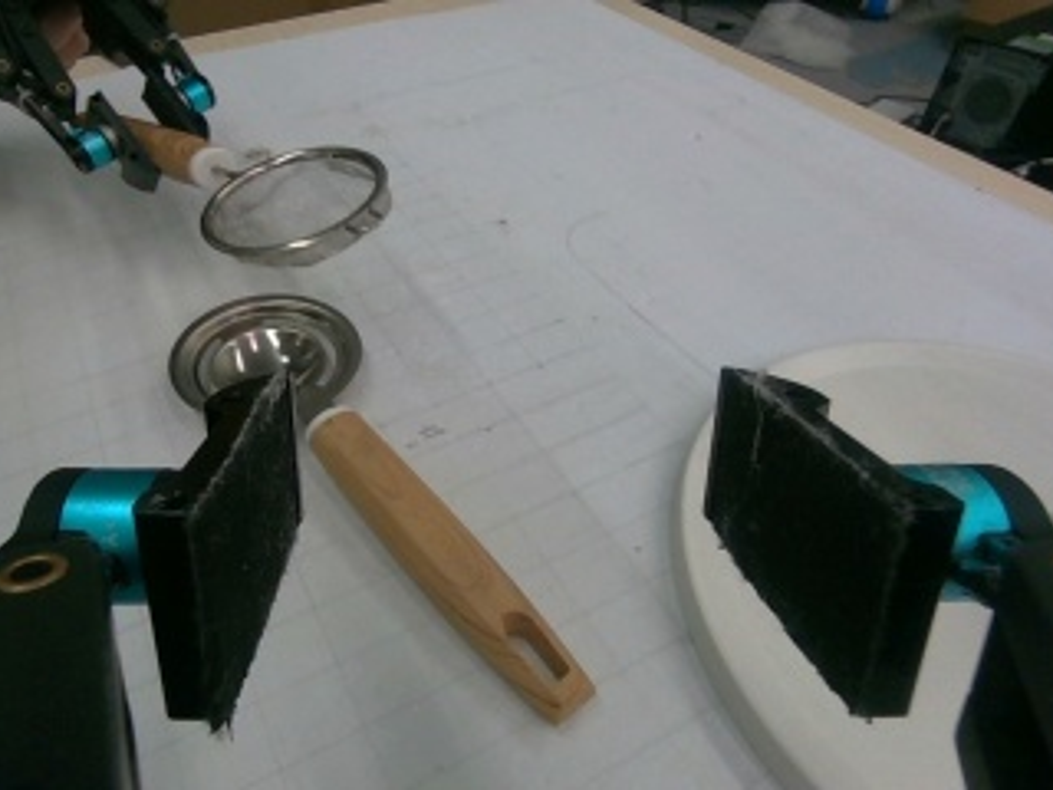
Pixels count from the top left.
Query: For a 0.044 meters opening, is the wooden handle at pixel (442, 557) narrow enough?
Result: yes
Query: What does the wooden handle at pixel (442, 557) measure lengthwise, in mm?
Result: Probably 120 millimeters.
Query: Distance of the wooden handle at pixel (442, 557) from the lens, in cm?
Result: Estimated at 21.0 centimeters.
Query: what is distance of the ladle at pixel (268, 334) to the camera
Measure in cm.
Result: Roughly 29.1 centimeters from the viewpoint.
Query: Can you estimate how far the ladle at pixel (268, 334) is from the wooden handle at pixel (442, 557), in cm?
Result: Looks like 12.9 centimeters.
